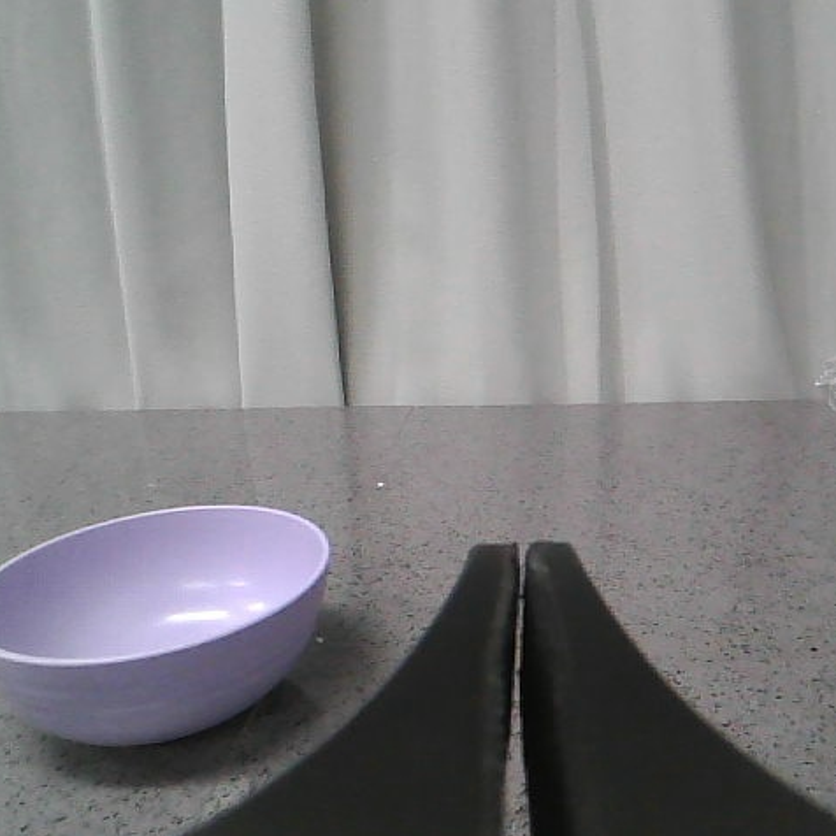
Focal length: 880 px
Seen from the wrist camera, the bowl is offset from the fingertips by 162 mm left.
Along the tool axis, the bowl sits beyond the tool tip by 225 mm.
